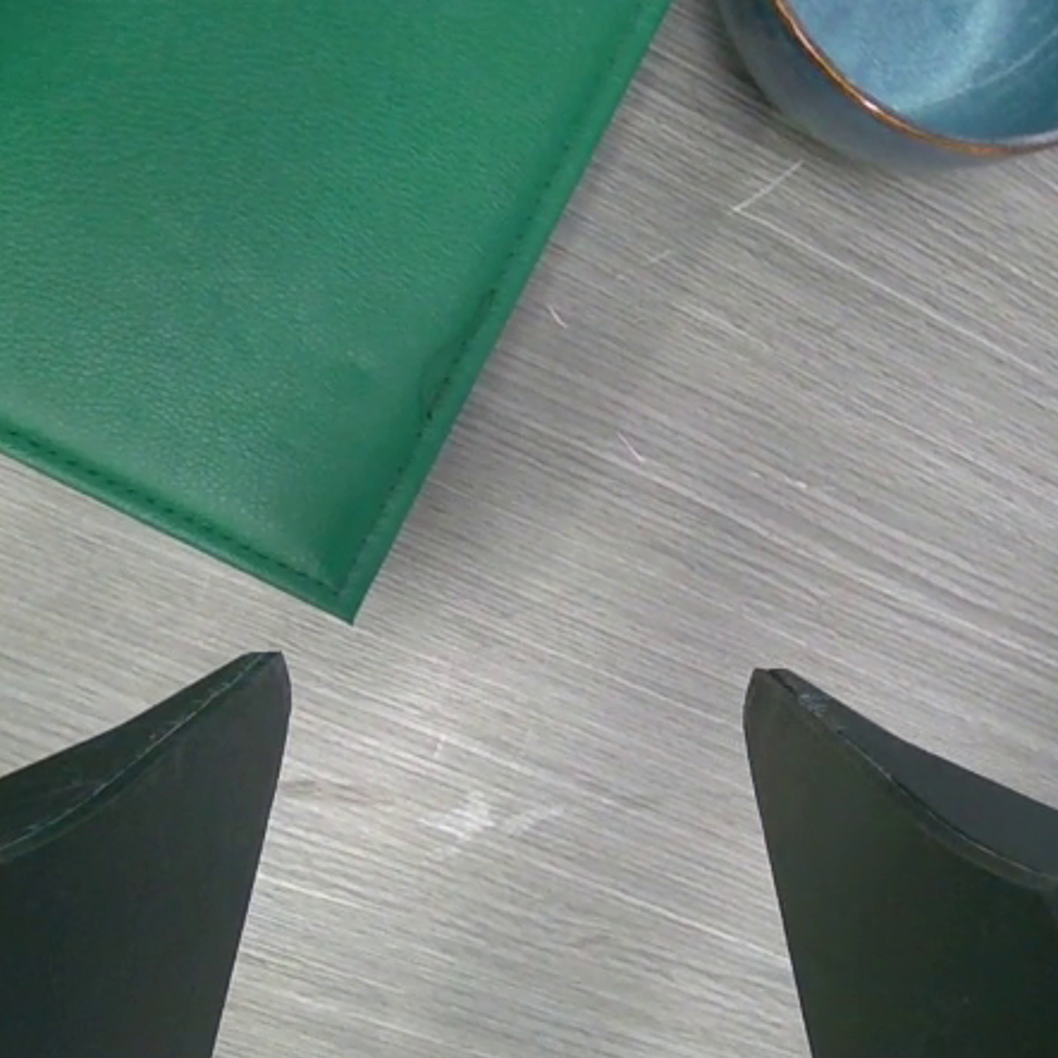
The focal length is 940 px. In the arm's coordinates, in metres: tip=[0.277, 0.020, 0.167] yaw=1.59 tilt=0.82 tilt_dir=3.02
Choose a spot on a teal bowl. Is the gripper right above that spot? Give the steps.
Teal bowl: pixel (894, 82)
Spot straight below the gripper: (449, 596)
Offset right in the picture ≈ 0.140 m
Offset up in the picture ≈ 0.165 m
Picture right, in the arm's axes = (cos(yaw), sin(yaw)) = (cos(1.59), sin(1.59)) = (-0.019, 1.000)
Picture up, in the arm's axes = (-sin(yaw), cos(yaw)) = (-1.000, -0.019)
Move = offset right * picture right + offset up * picture up = 0.140 * (-0.019, 1.000) + 0.165 * (-1.000, -0.019) = (-0.168, 0.137) m
Target = tip + move = (0.277, 0.020) + (-0.168, 0.137) = (0.109, 0.157) m
Length of the move = sqrt((-0.168)^2 + 0.137^2) = 0.217 m
Lined up (within 0.02 m)? 0.217 >= 0.02, so no
